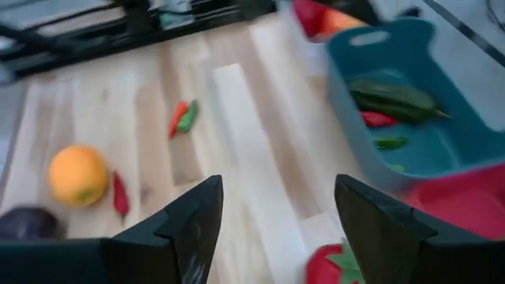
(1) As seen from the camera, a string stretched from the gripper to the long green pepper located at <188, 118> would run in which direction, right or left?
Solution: Left.
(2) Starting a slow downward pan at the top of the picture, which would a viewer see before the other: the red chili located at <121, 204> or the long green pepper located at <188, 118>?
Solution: The long green pepper.
